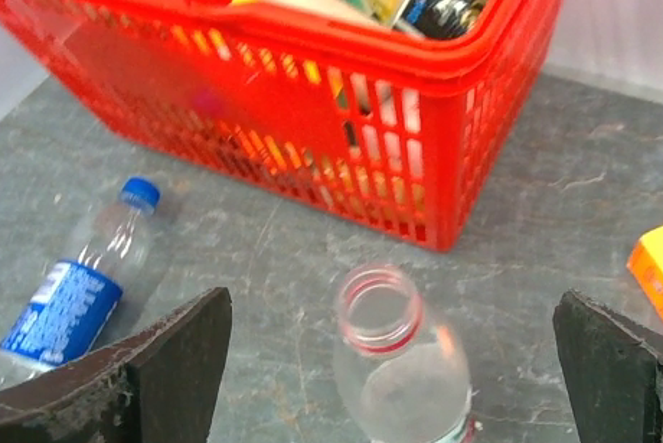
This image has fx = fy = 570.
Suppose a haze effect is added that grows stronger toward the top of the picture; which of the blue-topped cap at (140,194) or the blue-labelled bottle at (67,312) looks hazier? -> the blue-topped cap
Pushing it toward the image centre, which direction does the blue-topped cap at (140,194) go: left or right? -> right
